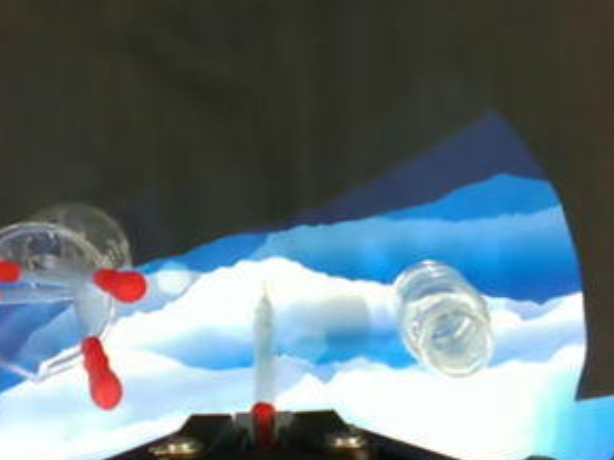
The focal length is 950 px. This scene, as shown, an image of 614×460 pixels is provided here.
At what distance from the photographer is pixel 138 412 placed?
0.54 meters

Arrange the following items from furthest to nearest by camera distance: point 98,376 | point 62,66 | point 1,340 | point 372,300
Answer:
point 372,300, point 62,66, point 1,340, point 98,376

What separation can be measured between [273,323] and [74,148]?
0.475ft

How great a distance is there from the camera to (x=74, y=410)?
21.10 inches

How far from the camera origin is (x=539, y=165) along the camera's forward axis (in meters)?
0.52

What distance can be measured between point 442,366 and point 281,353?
0.346 ft

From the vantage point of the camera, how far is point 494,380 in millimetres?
542

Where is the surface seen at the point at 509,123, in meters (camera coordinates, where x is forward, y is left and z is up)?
(0.516, -0.109, 0.057)

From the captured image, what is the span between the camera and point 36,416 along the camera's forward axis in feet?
1.76

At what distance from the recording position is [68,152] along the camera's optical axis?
0.51 meters

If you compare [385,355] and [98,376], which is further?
[385,355]

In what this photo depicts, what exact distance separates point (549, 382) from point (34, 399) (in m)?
0.29

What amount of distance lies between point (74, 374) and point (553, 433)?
0.889ft

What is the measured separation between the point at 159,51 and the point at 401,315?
18.8cm

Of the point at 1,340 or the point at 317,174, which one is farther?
the point at 317,174

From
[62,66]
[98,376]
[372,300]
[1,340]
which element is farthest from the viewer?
[372,300]

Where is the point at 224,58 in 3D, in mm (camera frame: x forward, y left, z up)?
(501, 44, 91)

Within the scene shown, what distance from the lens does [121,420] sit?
538 millimetres

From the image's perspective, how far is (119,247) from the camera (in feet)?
1.68

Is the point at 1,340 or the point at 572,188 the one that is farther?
the point at 572,188

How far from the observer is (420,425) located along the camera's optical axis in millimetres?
546

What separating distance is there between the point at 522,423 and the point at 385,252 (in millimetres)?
126

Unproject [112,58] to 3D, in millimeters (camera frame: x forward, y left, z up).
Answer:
(499, 103, 91)
